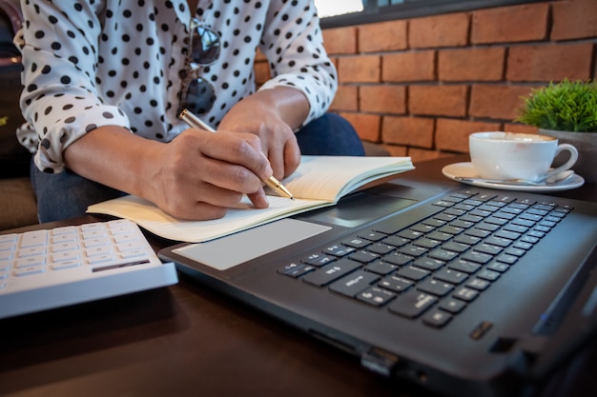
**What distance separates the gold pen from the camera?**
531 millimetres

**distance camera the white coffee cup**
556 millimetres

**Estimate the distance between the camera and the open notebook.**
534 millimetres

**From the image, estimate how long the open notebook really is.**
302 millimetres

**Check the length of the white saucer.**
154 millimetres

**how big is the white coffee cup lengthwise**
108 millimetres

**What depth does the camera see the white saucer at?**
613 millimetres

